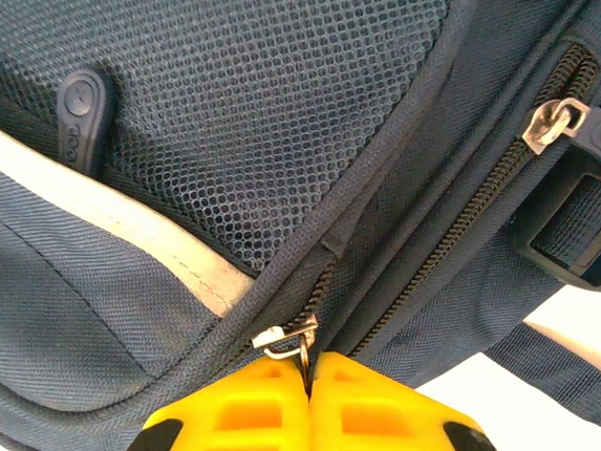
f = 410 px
distance between the point at (563, 420) and the point at (572, 422) (meters) = 0.004
the point at (563, 420) z distance from camera (meters) = 0.197
the point at (220, 100) / the point at (390, 51) distance (meters) = 0.040
viewer distance to the point at (221, 263) (meters) = 0.091
